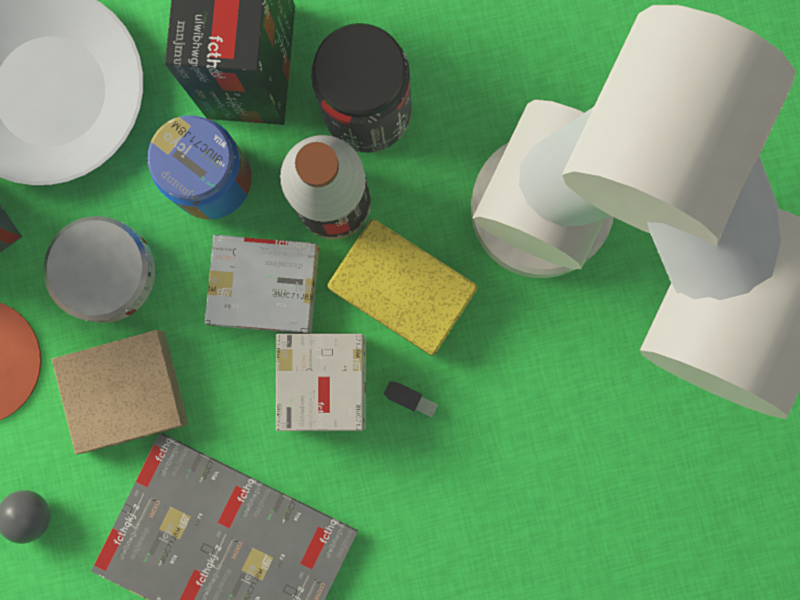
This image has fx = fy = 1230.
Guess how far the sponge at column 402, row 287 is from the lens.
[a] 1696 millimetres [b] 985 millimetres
b
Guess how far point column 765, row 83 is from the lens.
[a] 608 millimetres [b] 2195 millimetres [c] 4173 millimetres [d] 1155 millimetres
a
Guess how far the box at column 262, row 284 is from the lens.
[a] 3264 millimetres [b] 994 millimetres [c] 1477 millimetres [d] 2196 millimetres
b
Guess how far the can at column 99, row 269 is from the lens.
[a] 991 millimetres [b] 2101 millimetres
a
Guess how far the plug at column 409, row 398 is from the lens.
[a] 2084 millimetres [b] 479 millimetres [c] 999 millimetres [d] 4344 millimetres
c
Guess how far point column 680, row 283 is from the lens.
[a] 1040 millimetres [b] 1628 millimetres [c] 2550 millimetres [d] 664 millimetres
d
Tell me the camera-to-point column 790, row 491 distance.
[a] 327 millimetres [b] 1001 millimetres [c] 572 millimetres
b
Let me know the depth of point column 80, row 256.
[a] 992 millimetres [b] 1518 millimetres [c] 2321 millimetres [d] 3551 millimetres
a
